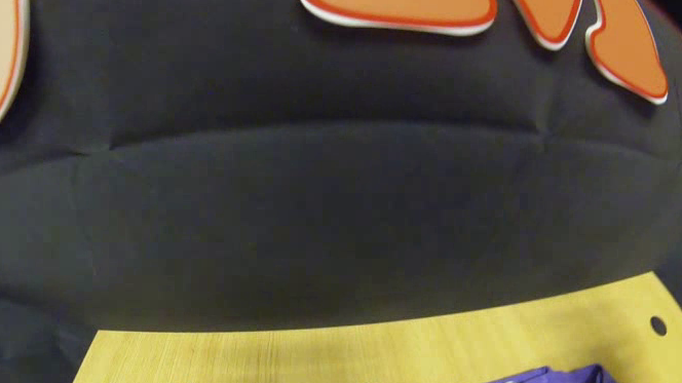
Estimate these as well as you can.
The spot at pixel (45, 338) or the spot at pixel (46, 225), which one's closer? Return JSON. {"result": "spot at pixel (46, 225)"}
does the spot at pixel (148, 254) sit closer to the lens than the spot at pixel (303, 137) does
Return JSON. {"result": false}
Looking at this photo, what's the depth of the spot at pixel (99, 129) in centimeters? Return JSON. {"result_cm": 18.8}
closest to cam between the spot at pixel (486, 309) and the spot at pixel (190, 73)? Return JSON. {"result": "spot at pixel (190, 73)"}
